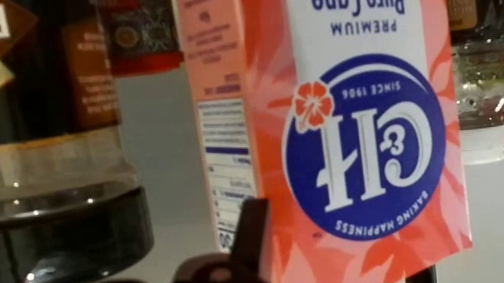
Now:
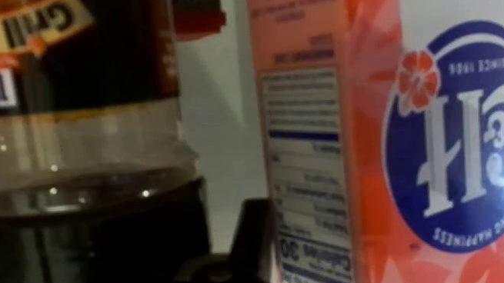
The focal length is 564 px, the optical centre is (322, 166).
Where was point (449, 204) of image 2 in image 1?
[349, 201]
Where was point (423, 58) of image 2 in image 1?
[317, 87]
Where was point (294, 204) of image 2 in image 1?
[225, 205]
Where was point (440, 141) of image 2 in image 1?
[337, 151]
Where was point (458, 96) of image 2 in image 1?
[353, 115]
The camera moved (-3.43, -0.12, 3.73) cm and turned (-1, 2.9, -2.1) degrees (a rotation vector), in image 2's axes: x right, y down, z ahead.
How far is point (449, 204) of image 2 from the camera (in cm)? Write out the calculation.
In image 1: (349, 201)
Lens distortion: small
Corrected for the turn = (349, 201) rotated by (1, -2.9, 2.1) degrees = (319, 192)
Disparity in x = 319 − 449 = -130 px
Pixels from centre = 319 − 322 = -3 px
Depth = (focal length × move right − pixels from centre × move ahead) / disparity = (564 × (-3.43) − (-3) × 3.73) / (-130) = (-1934.52 − (-11.19)) / (-130) = -1923.33 / (-130) = 14.8 cm
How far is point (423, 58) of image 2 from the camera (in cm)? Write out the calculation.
In image 1: (317, 87)
Lens distortion: small
Corrected for the turn = (317, 87) rotated by (1, -2.9, 2.1) degrees = (291, 76)
Disparity in x = 291 − 423 = -132 px
Pixels from centre = 291 − 322 = -31 px
Depth = (focal length × move right − pixels from centre × move ahead) / disparity = (564 × (-3.43) − (-31) × 3.73) / (-132) = (-1934.52 − (-115.63)) / (-132) = -1818.89 / (-132) = 13.8 cm
